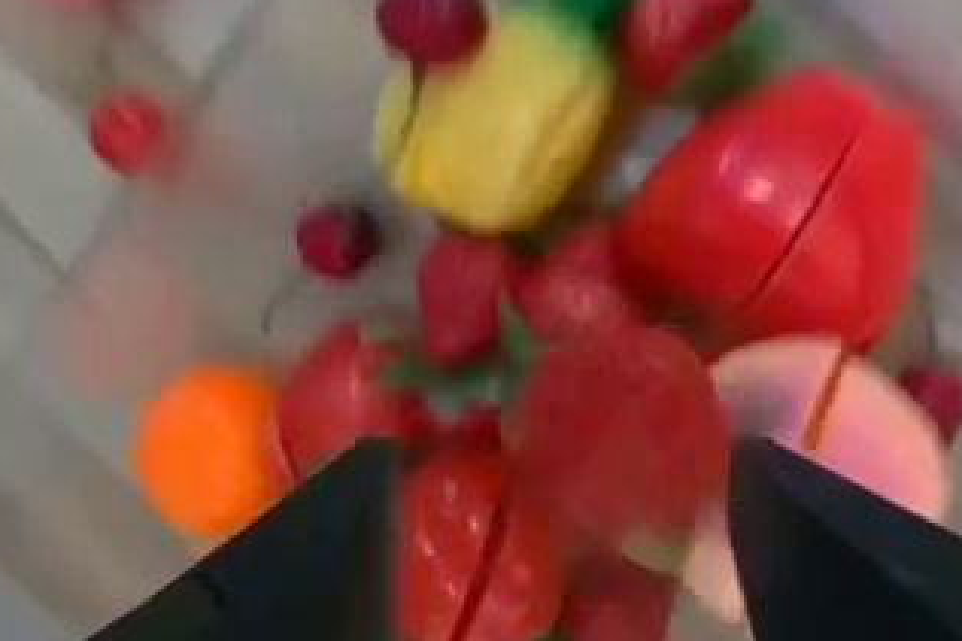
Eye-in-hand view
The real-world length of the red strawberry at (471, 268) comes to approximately 3.2 cm.
